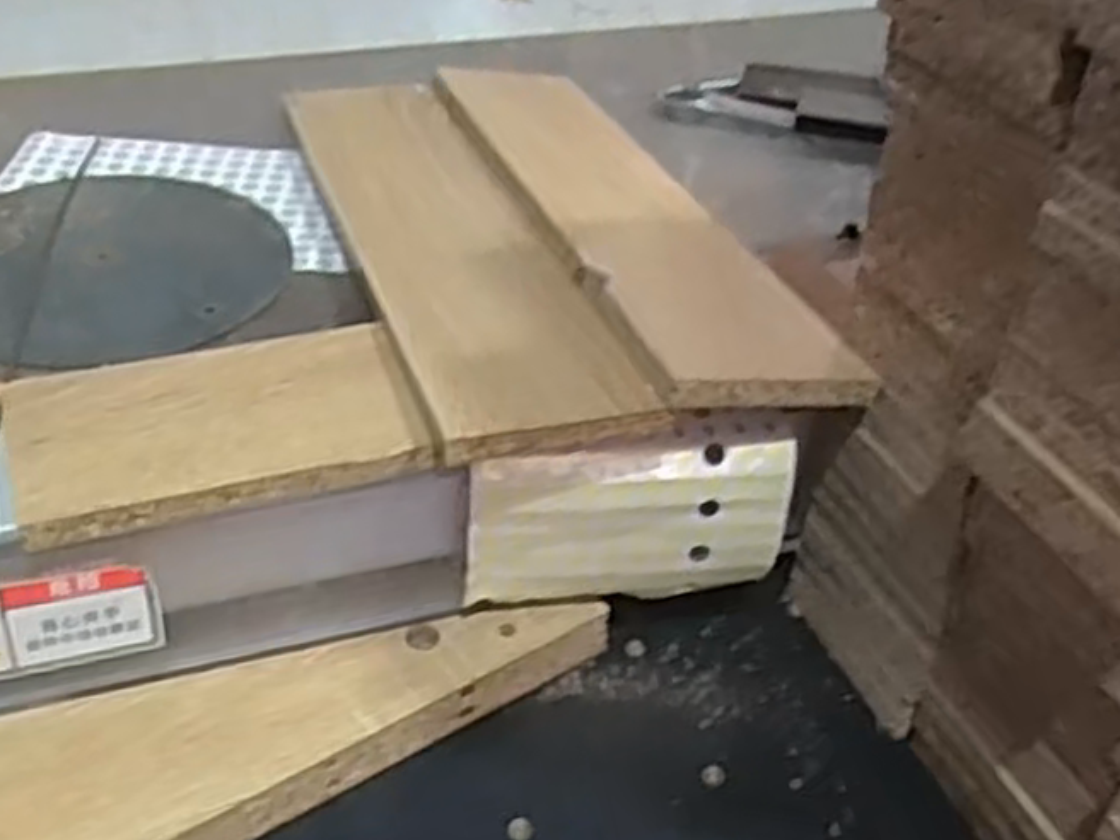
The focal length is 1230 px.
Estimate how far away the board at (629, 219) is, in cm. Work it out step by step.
Endpoints: (439, 70), (797, 409)
Real span: about 24.3 cm
Span in the image = sqrt((797 - 439)^2 + (409 - 70)^2) = 493 px
Distance from the camera = focal length * real span / span in the image = 1230 * 24.3 / 493 = 60.6 cm
